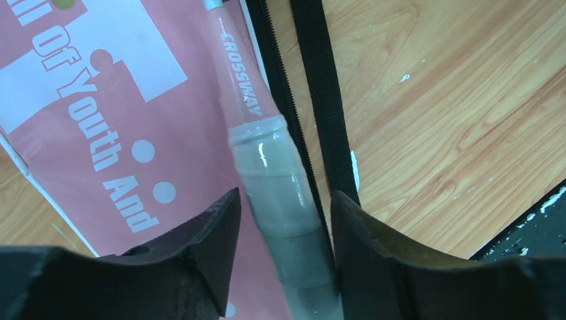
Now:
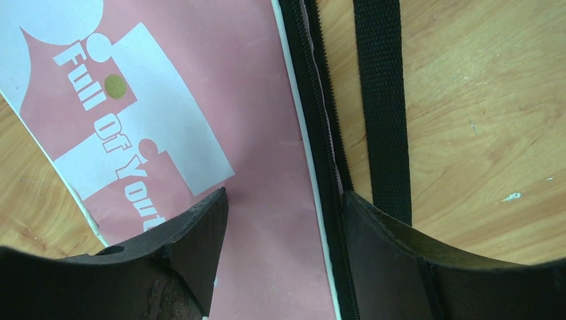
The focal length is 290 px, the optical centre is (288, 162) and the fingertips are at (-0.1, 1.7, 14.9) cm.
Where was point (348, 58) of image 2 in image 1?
out of view
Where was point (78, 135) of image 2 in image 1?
[8, 55]
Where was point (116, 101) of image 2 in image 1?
[64, 12]
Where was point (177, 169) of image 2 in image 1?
[132, 78]
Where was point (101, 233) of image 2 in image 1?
[32, 171]
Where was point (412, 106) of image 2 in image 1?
[329, 13]
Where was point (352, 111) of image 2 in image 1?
[285, 22]
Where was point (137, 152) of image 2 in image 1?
[87, 65]
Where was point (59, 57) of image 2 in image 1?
out of view
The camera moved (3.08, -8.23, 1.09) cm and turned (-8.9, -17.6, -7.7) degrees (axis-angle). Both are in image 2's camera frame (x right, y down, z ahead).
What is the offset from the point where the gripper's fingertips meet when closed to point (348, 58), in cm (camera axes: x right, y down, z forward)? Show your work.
Same point in image 1: out of view, so can't triangulate
Estimated depth ≈ 13.1 cm
Right of the camera = (x − centre x) × depth / focal length = (348 − 288) × 13.1 / 290 = 2.7 cm
Down from the camera = (y − centre y) × depth / focal length = (58 − 162) × 13.1 / 290 = -4.7 cm
From the fingertips = (right, down, depth) − fingertips = (2.7, -4.7, 13.1) − (-0.1, 1.7, 14.9) = (2.8, -6.4, -1.8) cm
Between the fingers? no
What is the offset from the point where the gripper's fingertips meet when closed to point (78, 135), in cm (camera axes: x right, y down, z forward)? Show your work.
Same point in image 1: (8, 55)
Lens distortion: small
Corrected for the turn = (8, 55) rotated by (8.9, 17.6, 7.7) degrees = (147, 1)
Disparity in y = 1 − 135 = -134 px
Pixels from centre = 1 − 162 = -161 px
Depth = (focal length × move down − pixels from centre × move ahead) / disparity = (290 × (-8.23) − (-161) × 1.09) / (-134) = (-2386.7 − (-175.49)) / (-134) = -2211.21 / (-134) = 16.5 cm
Right of the camera ≈ -12.1 cm
Down from the camera ≈ -1.6 cm
From the fingertips = (right, down, depth) − fingertips = (-12.1, -1.6, 16.5) − (-0.1, 1.7, 14.9) = (-12.0, -3.3, 1.6) cm
Between the fingers? no
